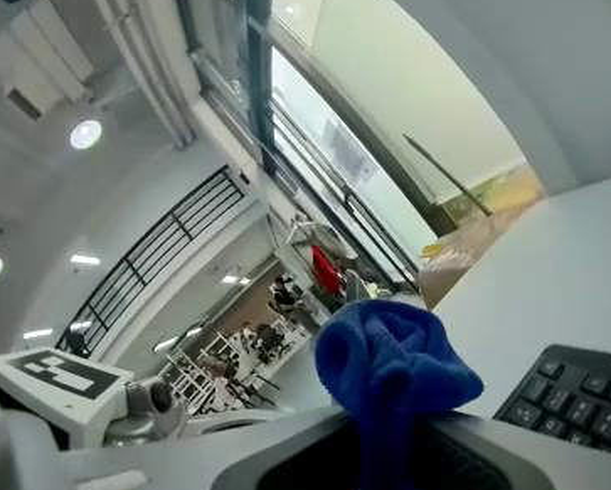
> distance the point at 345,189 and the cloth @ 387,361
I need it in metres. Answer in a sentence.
Measured point to point, the point at 345,189 and the cloth @ 387,361 are 2.21 metres apart.
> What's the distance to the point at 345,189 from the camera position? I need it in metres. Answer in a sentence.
The estimated depth of the point at 345,189 from the camera is 2.21 metres.
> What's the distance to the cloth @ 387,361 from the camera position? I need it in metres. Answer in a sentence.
The distance between the lens and the cloth @ 387,361 is 0.08 metres.
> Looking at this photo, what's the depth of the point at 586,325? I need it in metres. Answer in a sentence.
The camera sees the point at 586,325 at a depth of 0.12 metres.
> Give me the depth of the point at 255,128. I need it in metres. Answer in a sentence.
The point at 255,128 appears at a camera distance of 3.02 metres.
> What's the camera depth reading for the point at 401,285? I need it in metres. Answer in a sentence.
In this image, the depth of the point at 401,285 is roughly 2.66 metres.
